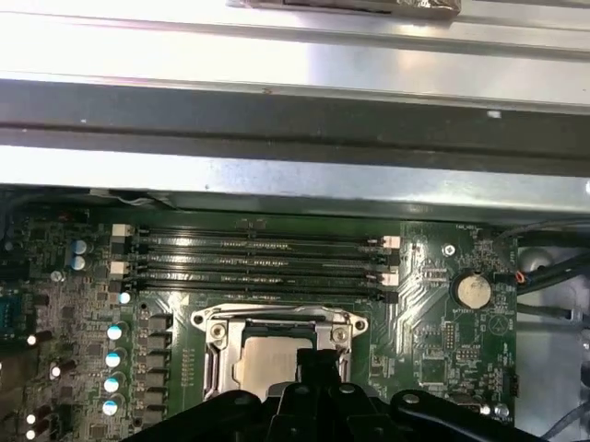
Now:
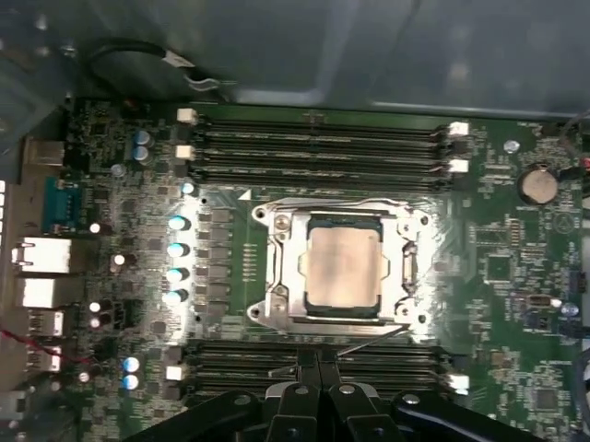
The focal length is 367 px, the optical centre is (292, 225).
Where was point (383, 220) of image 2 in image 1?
[317, 328]
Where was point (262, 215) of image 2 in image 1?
[200, 320]
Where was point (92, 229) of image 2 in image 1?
[30, 341]
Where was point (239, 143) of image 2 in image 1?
[176, 250]
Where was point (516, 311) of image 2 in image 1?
hidden
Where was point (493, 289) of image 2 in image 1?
[427, 391]
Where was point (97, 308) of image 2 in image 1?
[33, 420]
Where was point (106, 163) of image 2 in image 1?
[46, 268]
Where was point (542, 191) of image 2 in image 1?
[476, 296]
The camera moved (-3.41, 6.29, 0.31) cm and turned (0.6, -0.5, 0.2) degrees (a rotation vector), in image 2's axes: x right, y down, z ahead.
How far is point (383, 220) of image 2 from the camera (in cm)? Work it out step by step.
Same point in image 1: (317, 328)
Lens distortion: small
Corrected for the turn = (317, 328) rotated by (-0.6, 0.5, -0.2) degrees = (321, 332)
Shift in y = 332 − 220 = 112 px
Pixels from centre = 332 − 225 = 107 px
Depth = (focal length × move down − pixels from centre × move ahead) / shift = (367 × 6.29 − 107 × 0.31) / 112 = (2308.43 − 33.17) / 112 = 2275.26 / 112 = 20.3 cm
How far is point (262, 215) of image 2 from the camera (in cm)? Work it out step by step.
Same point in image 1: (200, 320)
Lens distortion: small
Corrected for the turn = (200, 320) rotated by (-0.6, 0.5, -0.2) degrees = (203, 324)
Shift in y = 324 − 215 = 109 px
Pixels from centre = 324 − 225 = 99 px
Depth = (focal length × move down − pixels from centre × move ahead) / shift = (367 × 6.29 − 99 × 0.31) / 109 = (2308.43 − 30.69) / 109 = 2277.74 / 109 = 20.9 cm
